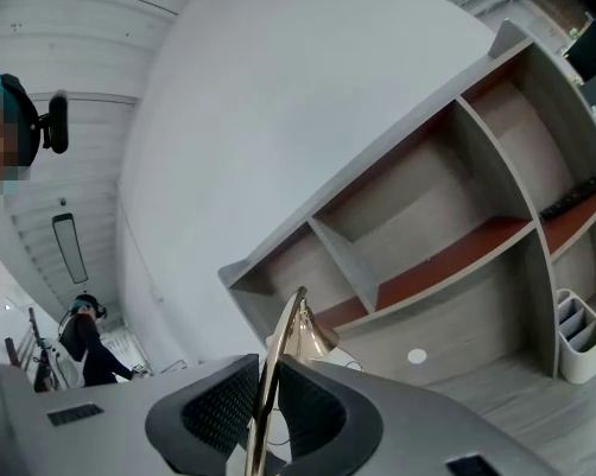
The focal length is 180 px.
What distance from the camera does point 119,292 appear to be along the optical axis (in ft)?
5.88

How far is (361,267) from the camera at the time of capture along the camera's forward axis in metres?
0.37

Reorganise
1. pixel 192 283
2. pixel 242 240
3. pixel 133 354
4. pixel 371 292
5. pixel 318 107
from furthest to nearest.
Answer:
1. pixel 133 354
2. pixel 192 283
3. pixel 242 240
4. pixel 318 107
5. pixel 371 292

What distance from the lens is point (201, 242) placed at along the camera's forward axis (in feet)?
2.16

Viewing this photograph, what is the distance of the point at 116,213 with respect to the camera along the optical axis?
1.23 meters

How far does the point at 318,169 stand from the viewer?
42.2 cm

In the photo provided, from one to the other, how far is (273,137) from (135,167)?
110.0cm

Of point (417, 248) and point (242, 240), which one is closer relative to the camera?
point (417, 248)

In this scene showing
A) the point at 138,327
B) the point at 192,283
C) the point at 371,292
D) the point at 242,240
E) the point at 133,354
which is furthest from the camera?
the point at 133,354

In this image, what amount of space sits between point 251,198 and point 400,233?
40.3 cm

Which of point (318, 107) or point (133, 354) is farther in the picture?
point (133, 354)

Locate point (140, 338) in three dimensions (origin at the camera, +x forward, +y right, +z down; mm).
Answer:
(1716, -2212, 1377)

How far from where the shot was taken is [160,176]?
0.74m

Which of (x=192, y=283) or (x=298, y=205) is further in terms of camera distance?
(x=192, y=283)

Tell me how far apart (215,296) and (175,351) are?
1042 mm

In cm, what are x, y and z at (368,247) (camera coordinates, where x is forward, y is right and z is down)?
(40.5, 16.3, 2.0)

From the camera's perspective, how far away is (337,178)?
40.1cm

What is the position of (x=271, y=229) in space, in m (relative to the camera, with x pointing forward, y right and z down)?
(0.504, -0.075, -0.024)

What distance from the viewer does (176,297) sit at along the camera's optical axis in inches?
33.83

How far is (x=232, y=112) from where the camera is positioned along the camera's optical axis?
1.649ft

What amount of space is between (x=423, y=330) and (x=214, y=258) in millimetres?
701

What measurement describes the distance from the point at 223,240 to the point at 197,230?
0.527 feet

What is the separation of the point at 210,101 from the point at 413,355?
1014 mm
